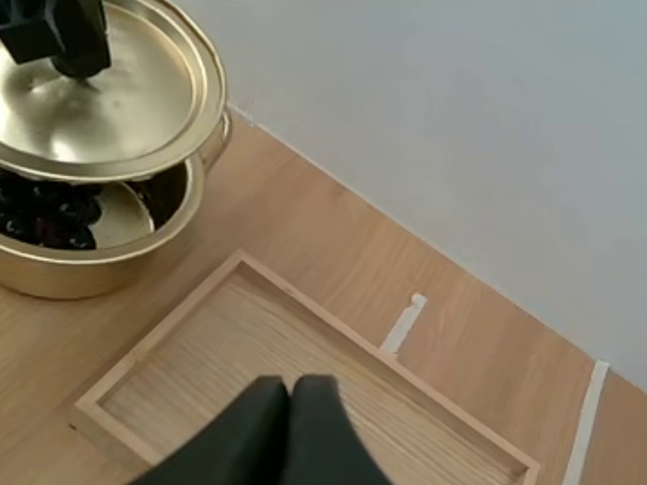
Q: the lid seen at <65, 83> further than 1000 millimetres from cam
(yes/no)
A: no
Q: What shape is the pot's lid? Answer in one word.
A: Round
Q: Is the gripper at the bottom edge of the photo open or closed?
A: It looks closed.
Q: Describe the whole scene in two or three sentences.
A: A gold-coloured metal pot with some dark, shiny items inside sits on a wooden surface, and its lid is held above it by something black. An empty, shallow wooden tray lies next to it. Behind them is a plain pale grey surface, and strips of white tape are stuck to the wood.
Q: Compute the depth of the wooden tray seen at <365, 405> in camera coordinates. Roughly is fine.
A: 474 millimetres
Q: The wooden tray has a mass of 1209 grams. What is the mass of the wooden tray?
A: The wooden tray has a mass of 1209 grams.
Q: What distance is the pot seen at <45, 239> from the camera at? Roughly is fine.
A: 426 millimetres
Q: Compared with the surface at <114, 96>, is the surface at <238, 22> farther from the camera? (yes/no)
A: yes
